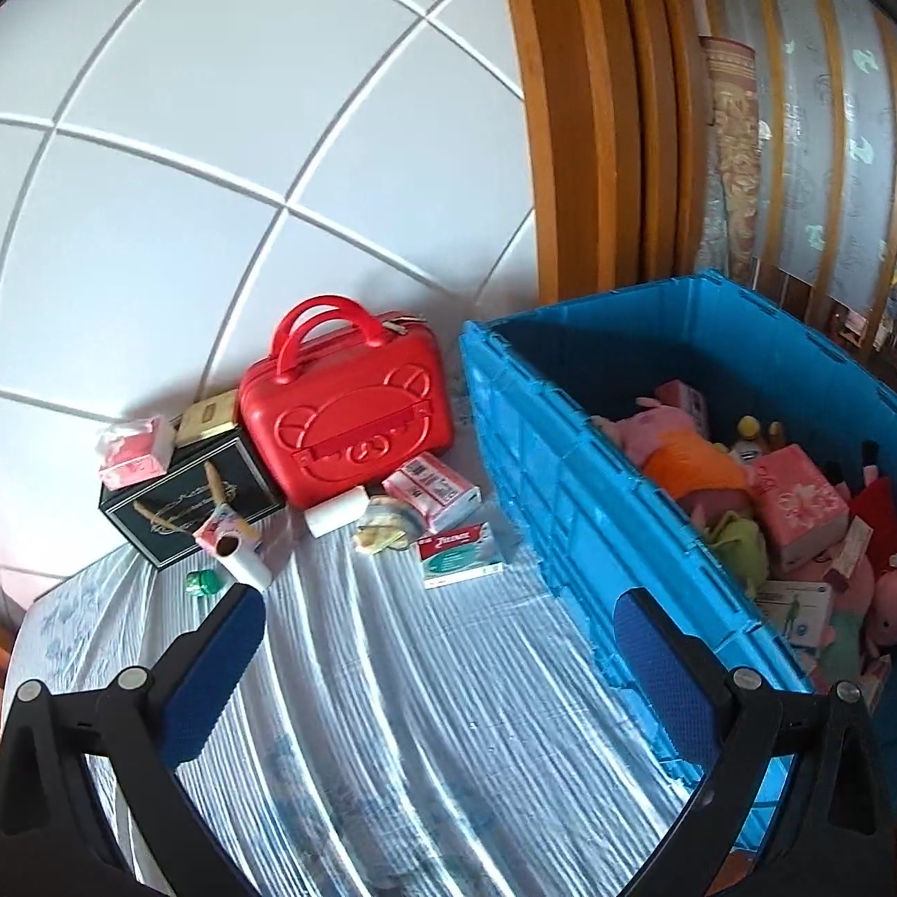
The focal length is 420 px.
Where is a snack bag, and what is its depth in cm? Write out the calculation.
Pixel: (382, 528)
Edges: (383, 496), (391, 549)
Apparent size = sqrt((391 - 383)^2 + (549 - 496)^2) = 54 px
Physical size ≈ 7.8 cm
Distance from the camera = focal length * physical size / apparent size = 420 * 7.8 / 54 = 60.7 cm
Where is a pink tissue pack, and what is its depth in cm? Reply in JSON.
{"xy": [137, 451], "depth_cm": 49.3}
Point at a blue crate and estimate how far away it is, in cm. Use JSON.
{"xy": [546, 455], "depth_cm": 32.2}
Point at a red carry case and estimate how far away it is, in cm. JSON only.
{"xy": [347, 415], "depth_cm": 57.6}
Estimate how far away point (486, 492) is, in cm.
65.4
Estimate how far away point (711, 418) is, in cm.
56.7
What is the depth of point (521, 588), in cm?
53.6
